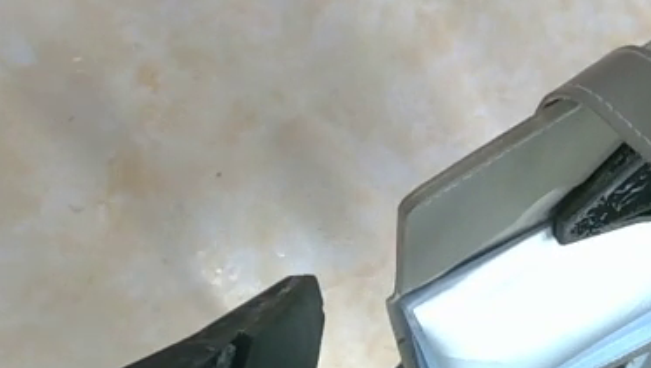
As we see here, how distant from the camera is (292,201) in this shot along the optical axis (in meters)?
0.423

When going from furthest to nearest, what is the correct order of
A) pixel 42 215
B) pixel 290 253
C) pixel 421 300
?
pixel 290 253 → pixel 42 215 → pixel 421 300

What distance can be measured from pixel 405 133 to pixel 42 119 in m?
0.201

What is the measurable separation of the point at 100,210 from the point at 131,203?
0.046 feet

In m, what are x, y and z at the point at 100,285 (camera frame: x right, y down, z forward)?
(-0.098, 0.046, 0.368)

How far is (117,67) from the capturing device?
15.14 inches

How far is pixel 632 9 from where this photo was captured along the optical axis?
2.030ft

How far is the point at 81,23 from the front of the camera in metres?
0.379

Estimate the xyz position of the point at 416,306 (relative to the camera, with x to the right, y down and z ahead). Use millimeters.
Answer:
(29, 38, 235)

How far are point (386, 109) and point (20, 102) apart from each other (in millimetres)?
196

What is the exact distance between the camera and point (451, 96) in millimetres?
494

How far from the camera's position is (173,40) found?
1.314 ft

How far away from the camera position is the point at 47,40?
37.1 centimetres

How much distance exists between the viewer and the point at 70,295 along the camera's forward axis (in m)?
0.361

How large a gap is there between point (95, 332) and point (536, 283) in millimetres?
213

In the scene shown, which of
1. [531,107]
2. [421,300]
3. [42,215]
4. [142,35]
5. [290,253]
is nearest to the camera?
[421,300]

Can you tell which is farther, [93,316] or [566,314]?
[93,316]

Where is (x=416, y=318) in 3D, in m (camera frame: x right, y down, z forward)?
(0.029, 0.042, 0.237)

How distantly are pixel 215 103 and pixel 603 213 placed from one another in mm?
238

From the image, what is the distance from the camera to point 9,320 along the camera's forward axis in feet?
1.141

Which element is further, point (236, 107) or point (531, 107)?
point (531, 107)

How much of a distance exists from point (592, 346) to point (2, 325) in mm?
243
